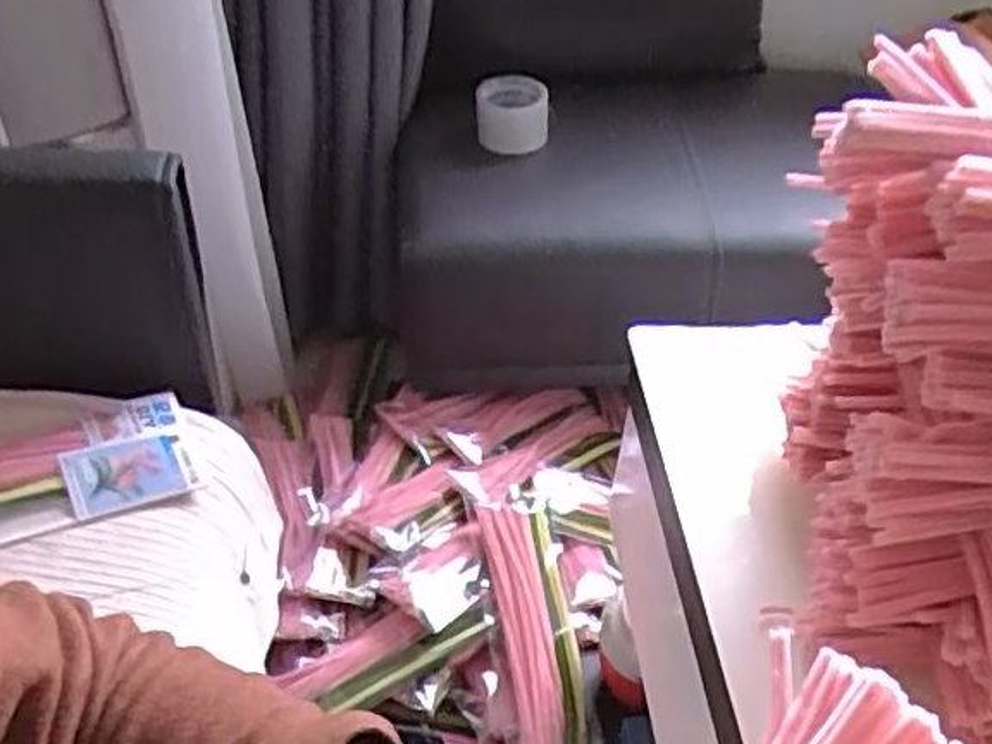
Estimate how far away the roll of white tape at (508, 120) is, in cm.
125.8
